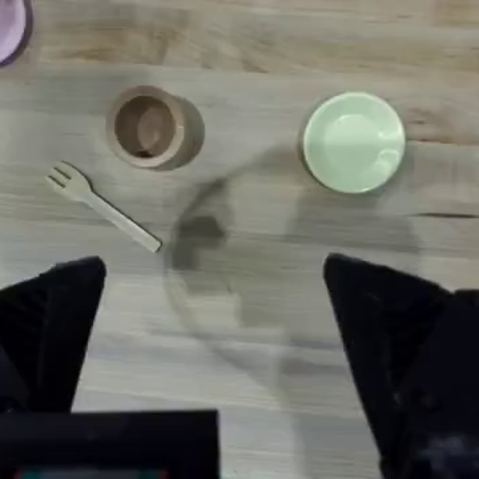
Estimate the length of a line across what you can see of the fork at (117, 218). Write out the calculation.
Real size ≈ 11.5 cm
Edges: (51, 169), (159, 249)
Size in the image = √((159 − 51)² + (249 − 169)²) = 134 px
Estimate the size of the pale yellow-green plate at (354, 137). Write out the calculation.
Real size ≈ 8.1 cm
Edges: (302, 142), (405, 142)
Size in the image = 405 − 302 = 103 px
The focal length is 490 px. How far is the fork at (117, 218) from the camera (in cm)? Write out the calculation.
Depth = focal length × real size ÷ size in the image = 490 × 11.5 ÷ 134 = 42.1 cm
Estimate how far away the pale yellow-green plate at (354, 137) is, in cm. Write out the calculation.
Depth = focal length × real size ÷ size in the image = 490 × 8.1 ÷ 103 = 38.5 cm
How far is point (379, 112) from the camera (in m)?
0.386
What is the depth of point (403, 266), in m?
0.405
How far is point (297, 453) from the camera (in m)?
0.424
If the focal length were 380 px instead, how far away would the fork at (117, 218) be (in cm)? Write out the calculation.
Depth = focal length × real size ÷ size in the image = 380 × 11.5 ÷ 134 = 32.6 cm
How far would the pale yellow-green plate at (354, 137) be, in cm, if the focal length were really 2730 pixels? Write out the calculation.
Depth = focal length × real size ÷ size in the image = 2730 × 8.1 ÷ 103 = 214.7 cm
